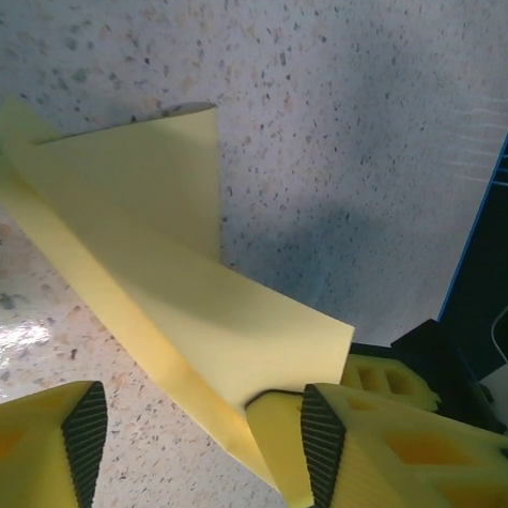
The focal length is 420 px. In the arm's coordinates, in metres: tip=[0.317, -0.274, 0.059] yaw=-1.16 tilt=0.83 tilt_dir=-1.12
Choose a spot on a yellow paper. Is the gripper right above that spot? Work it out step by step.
Yellow paper: at (153, 264)
Spot straight below the gripper: (84, 319)
Offset right in the picture: about 0.023 m
Offset up in the picture: about 0.012 m
Picture right, in the arm's axes = (cos(yaw), sin(yaw)) = (cos(-1.16), sin(-1.16)) = (0.399, -0.917)
Picture up, in the arm's axes = (-sin(yaw), cos(yaw)) = (0.917, 0.399)
Move = offset right * picture right + offset up * picture up = 0.023 * (0.399, -0.917) + 0.012 * (0.917, 0.399) = (0.020, -0.016) m
Goal = tip + move = (0.317, -0.274) + (0.020, -0.016) = (0.337, -0.290) m
Distance to move = sqrt(0.020^2 + (-0.016)^2) = 0.026 m
Lined up (within 0.02 m)? 0.026 >= 0.02, so no
